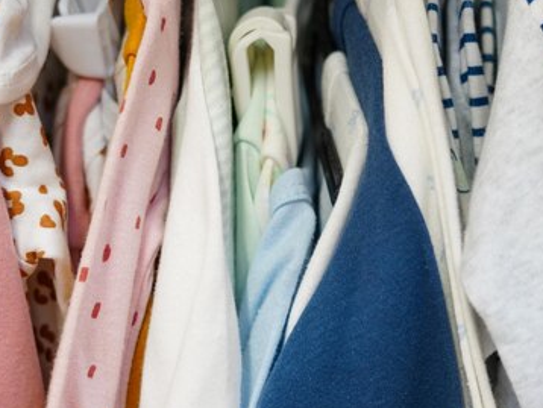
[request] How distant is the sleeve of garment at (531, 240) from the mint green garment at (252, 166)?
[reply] 13.6 cm
